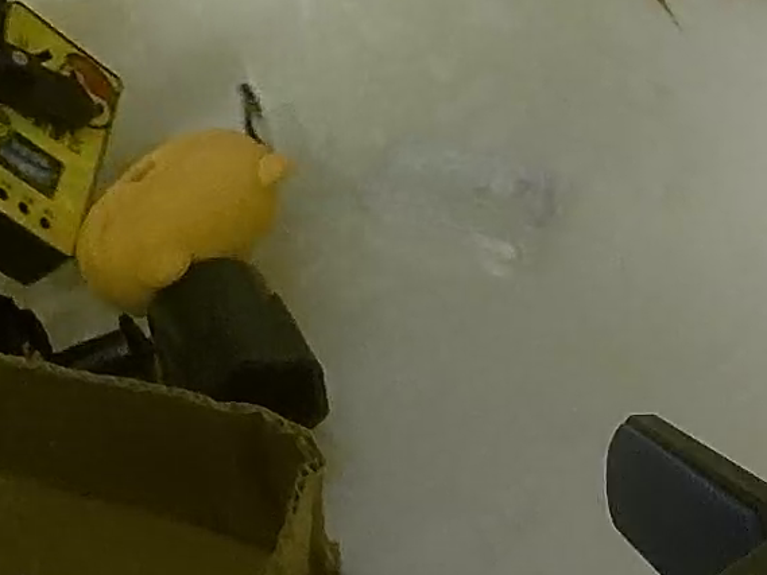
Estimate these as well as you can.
which way would the yellow toy at (194, 199) have to go, left or right, to be in the middle of the frame horizontally?

right

Is the yellow toy at (194, 199) narrow enough to fit between the fingers when they open to 0.6 inches?

no

